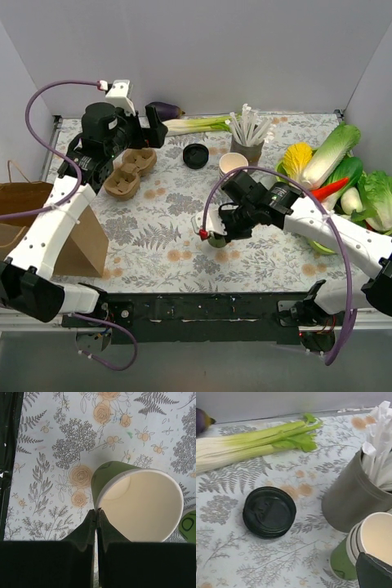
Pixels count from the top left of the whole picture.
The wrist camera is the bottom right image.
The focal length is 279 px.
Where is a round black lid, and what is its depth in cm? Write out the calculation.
Position in the image: (270, 511)
Edge pixels: (244, 505), (293, 521)
Span in the image = sqrt((293 - 244)^2 + (521 - 505)^2) = 52 px
True span: about 9.1 cm
Depth = focal length * true span / span in the image = 279 * 9.1 / 52 = 48.8 cm
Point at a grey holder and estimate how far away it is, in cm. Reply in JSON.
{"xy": [351, 499], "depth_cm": 46.9}
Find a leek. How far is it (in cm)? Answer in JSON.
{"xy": [242, 446], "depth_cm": 53.6}
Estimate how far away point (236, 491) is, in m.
0.530
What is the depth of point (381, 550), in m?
0.393
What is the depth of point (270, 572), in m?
0.485
